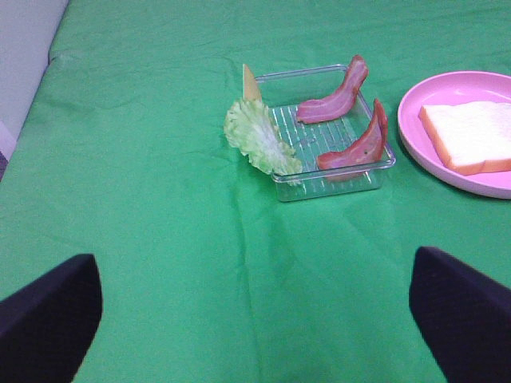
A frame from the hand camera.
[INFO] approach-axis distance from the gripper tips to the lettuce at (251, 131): 32.5 centimetres
